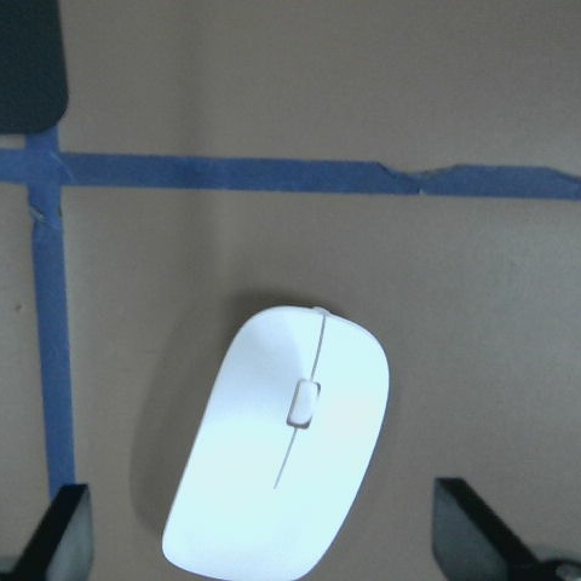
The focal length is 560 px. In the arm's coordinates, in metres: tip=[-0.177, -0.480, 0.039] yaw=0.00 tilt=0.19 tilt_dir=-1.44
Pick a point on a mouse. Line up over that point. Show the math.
Mouse: at (271, 478)
Spot straight below the gripper: (252, 453)
Error right in the picture ~ 0.006 m
Error up in the picture ~ -0.010 m
Picture right, in the arm's axes = (cos(yaw), sin(yaw)) = (cos(0.00), sin(0.00)) = (1.000, 0.000)
Picture up, in the arm's axes = (-sin(yaw), cos(yaw)) = (0.000, 1.000)
Move = error right * picture right + error up * picture up = 0.006 * (1.000, 0.000) + (-0.010) * (0.000, 1.000) = (0.006, -0.010) m
Target = tip + move = (-0.177, -0.480) + (0.006, -0.010) = (-0.171, -0.490) m
Length of the move = sqrt(0.006**2 + (-0.010)**2) = 0.012 m
Lined up to begin with (within 0.02 m)? 0.012 < 0.02, so yes
